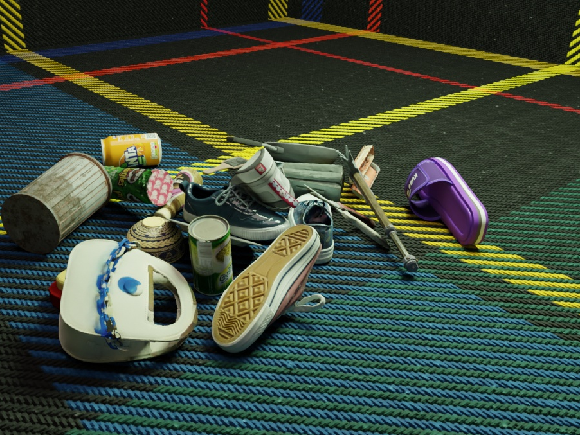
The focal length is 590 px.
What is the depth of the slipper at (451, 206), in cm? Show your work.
Opposite edges: (408, 175), (487, 225)
Real size across the view ≈ 18.8 cm
Apparent size = √((487 − 408)² + (225 − 175)²) = 93 px
Distance = focal length × real size / apparent size = 590 × 18.8 / 93 = 119.3 cm
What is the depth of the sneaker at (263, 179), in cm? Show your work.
Opposite edges: (251, 156), (294, 206)
Real size across the view ≈ 13.6 cm
Apparent size = √((294 − 251)² + (206 − 156)²) = 66 px
Distance = focal length × real size / apparent size = 590 × 13.6 / 66 = 121.6 cm
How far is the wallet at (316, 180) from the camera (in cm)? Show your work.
Opposite edges: (279, 165), (343, 168)
Real size across the view ≈ 13.6 cm
Apparent size = √((343 − 279)² + (168 − 165)²) = 64 px
Distance = focal length × real size / apparent size = 590 × 13.6 / 64 = 125.4 cm
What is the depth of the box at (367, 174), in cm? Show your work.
Opposite edges: (367, 145), (362, 198)
Real size across the view ≈ 12.3 cm
Apparent size = √((367 − 362)² + (198 − 145)²) = 53 px
Distance = focal length × real size / apparent size = 590 × 12.3 / 53 = 136.9 cm
